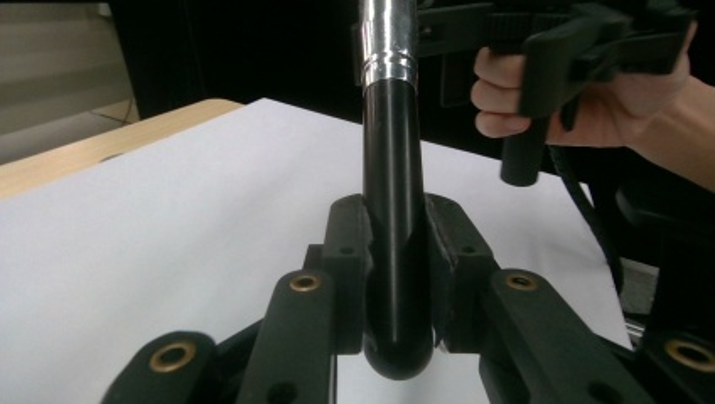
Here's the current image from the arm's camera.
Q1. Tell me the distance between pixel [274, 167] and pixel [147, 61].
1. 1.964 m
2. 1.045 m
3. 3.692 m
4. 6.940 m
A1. 2

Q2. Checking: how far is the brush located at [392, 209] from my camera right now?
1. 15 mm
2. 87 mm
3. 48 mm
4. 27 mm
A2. 2

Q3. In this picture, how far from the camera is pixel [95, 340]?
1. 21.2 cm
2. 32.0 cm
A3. 1

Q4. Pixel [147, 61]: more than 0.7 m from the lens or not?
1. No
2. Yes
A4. 2

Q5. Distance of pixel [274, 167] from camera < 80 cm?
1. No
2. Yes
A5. 2

